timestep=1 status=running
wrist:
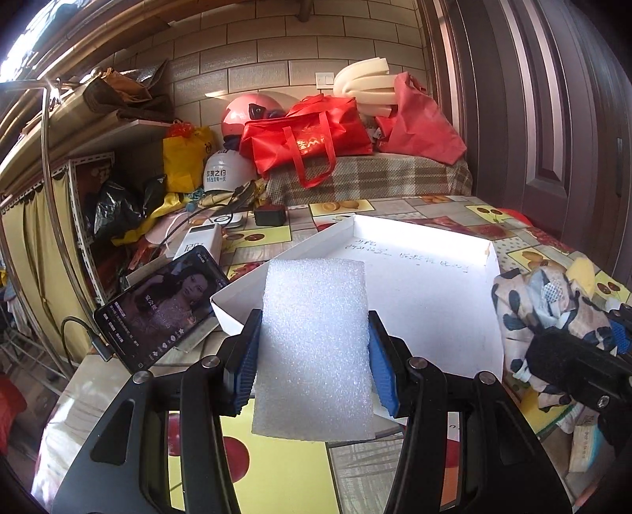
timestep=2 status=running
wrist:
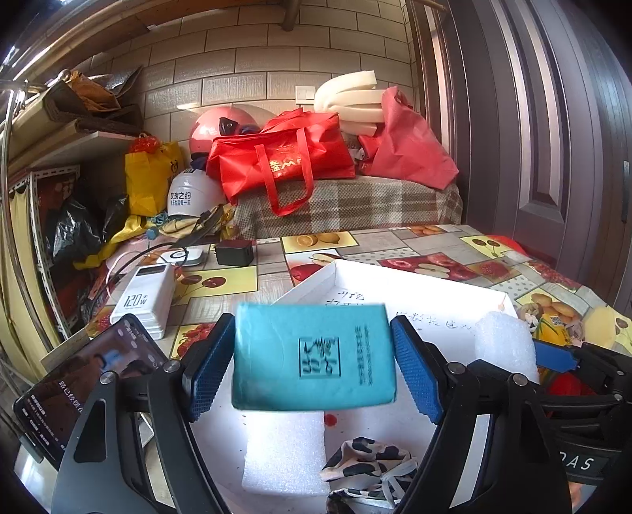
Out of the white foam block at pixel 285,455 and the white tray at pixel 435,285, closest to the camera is the white foam block.
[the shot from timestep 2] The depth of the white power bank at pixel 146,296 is 9.7 inches.
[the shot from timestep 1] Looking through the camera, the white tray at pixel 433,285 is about 11.0 inches away.
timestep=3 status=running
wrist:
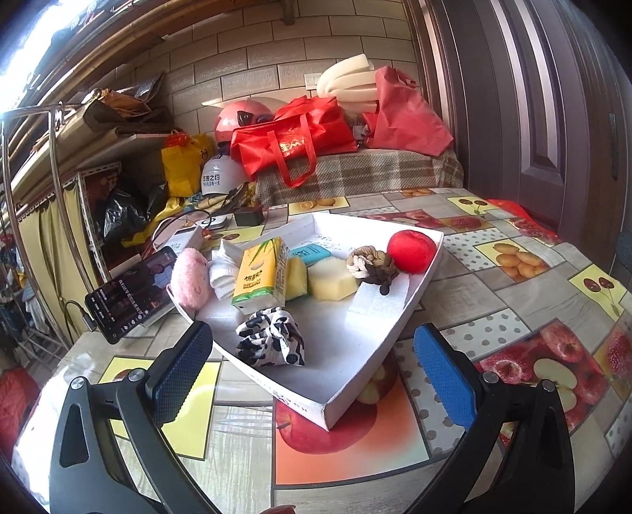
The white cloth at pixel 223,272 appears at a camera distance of 9.9 inches.
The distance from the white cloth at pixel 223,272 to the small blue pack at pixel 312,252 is 4.8 inches.
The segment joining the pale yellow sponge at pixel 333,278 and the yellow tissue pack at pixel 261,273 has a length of 3.1 inches.
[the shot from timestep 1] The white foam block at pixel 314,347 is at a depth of 3.9 inches.
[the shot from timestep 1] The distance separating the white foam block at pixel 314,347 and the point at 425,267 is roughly 10.8 inches.
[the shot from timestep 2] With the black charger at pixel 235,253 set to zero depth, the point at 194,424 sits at -11.2 inches.
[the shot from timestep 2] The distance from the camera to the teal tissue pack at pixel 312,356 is 3.6 inches.
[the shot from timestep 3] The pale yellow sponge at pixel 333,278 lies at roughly 10.3 inches from the camera.
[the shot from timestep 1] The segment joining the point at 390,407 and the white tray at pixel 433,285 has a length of 9.8 inches.
